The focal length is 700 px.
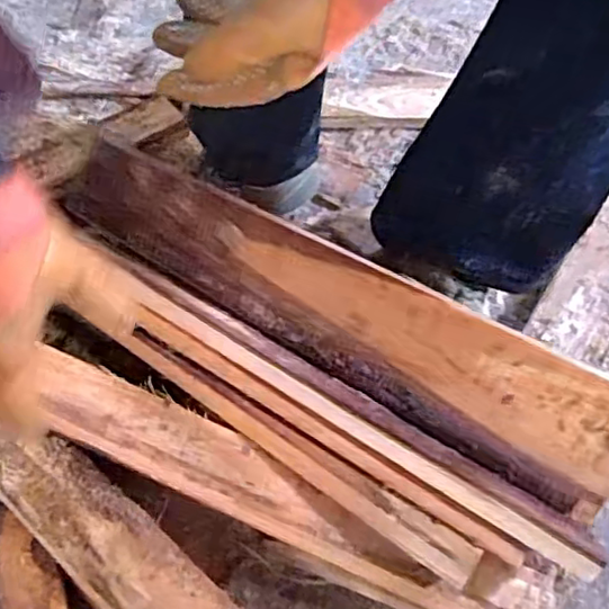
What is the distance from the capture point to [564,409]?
17.43 inches

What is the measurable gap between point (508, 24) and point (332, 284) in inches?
8.21

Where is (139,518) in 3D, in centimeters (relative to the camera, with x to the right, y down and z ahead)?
(-12.2, 15.5, 48.7)

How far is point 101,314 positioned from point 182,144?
10.39 inches

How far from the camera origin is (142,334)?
58.7 centimetres

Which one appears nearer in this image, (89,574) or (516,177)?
(89,574)

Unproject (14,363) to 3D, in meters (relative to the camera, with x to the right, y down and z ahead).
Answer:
(-0.169, 0.034, 0.379)

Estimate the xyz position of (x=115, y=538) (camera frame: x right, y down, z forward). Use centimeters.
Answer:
(-13.4, 16.4, 46.7)

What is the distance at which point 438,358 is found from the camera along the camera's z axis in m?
0.477

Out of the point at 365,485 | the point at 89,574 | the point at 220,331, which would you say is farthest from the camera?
the point at 220,331

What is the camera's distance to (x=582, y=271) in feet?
2.504

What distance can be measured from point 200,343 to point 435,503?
0.731ft

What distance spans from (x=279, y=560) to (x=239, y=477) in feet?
0.277

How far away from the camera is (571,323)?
0.719 m

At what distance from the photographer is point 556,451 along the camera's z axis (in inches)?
17.57

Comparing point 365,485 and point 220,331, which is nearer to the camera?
point 365,485

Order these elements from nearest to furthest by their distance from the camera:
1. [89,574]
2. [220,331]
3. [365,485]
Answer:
1. [89,574]
2. [365,485]
3. [220,331]

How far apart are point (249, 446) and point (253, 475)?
26 mm

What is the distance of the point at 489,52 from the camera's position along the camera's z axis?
517mm

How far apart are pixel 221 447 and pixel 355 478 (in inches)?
4.13

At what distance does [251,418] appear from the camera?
22.51 inches

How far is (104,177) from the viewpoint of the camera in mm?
578
